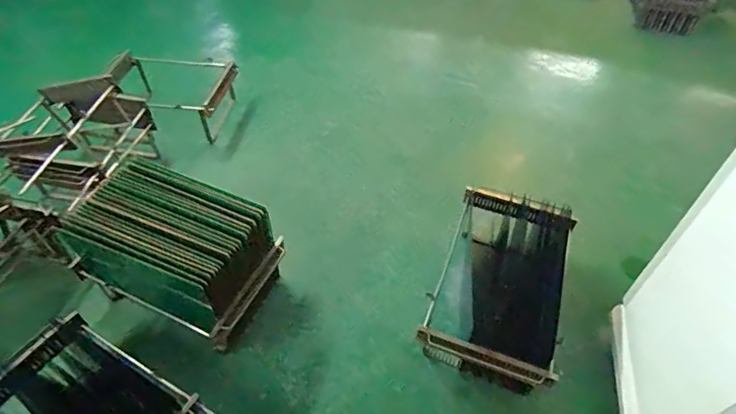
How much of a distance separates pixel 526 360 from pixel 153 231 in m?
1.327

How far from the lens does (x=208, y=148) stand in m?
2.540

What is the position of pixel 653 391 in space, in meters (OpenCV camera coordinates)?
(0.867, 0.560, 1.418)

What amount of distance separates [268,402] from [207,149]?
1492 millimetres

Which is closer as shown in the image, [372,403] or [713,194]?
[713,194]

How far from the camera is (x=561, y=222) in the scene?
1.759 m

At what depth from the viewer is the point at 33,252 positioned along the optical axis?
168.2 centimetres

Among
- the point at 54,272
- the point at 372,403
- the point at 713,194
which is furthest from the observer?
the point at 54,272

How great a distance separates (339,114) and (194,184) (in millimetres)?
1261

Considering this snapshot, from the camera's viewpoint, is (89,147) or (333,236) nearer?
(333,236)

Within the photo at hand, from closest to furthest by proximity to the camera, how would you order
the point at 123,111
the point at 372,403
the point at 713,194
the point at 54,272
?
the point at 713,194
the point at 372,403
the point at 54,272
the point at 123,111

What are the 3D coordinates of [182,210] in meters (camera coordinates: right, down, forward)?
(-0.649, 0.012, 1.633)

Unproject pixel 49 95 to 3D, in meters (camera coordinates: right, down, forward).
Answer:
(-1.462, -0.509, 2.145)

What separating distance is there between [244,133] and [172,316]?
1.160 meters

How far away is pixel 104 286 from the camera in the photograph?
5.769ft

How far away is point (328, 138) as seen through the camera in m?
2.569

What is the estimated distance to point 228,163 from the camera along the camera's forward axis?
2472mm

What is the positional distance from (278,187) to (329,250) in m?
0.603

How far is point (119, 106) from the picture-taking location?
7.108 feet

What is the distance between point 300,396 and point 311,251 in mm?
578

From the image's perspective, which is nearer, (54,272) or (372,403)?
(372,403)

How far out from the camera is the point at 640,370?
1488mm

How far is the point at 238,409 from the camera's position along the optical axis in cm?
153.6
